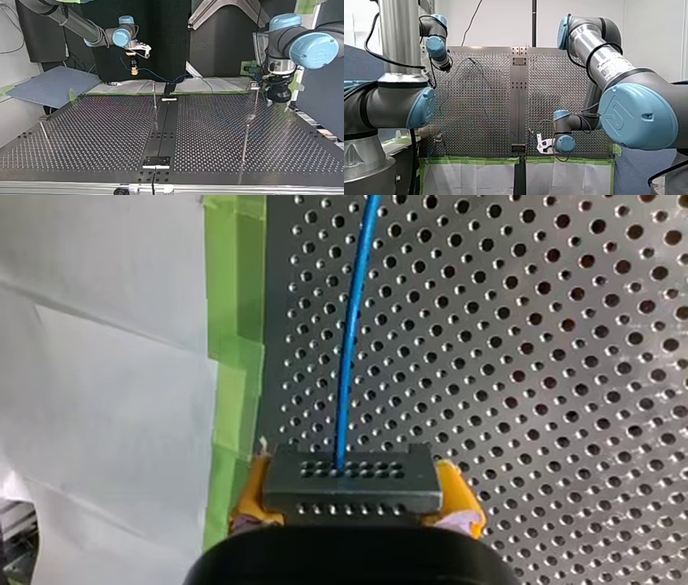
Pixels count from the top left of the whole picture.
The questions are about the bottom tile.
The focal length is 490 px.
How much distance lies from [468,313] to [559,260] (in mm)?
62

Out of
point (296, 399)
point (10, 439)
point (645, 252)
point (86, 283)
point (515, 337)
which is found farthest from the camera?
point (10, 439)

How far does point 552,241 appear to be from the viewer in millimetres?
298

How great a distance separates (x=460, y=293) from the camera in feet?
1.081

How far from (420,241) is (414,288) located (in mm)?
31

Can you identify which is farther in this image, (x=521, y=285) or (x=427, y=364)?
(x=427, y=364)

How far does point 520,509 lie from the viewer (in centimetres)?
37.2

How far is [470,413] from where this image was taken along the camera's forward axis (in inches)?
14.02

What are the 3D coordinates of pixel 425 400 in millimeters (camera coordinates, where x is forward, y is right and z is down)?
(363, 59, -2)

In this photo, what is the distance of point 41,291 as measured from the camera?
45.8cm

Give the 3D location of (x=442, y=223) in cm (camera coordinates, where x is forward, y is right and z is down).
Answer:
(31.6, 6.2, -11.6)

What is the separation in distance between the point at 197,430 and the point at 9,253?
24.1 cm

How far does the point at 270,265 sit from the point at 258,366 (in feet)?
0.268

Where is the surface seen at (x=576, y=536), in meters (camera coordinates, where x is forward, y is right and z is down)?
(0.368, 0.173, 0.100)

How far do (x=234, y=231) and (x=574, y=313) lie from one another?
0.243 metres

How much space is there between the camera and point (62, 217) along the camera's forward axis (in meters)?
0.414

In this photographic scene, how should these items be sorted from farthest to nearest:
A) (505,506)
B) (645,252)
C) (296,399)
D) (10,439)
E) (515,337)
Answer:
(10,439)
(296,399)
(505,506)
(515,337)
(645,252)

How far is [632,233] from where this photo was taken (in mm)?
284

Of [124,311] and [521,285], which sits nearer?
[521,285]

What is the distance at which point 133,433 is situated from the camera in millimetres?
484

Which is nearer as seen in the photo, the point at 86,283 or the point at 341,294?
the point at 341,294

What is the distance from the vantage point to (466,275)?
0.321m

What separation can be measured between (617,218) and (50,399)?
52.6 cm
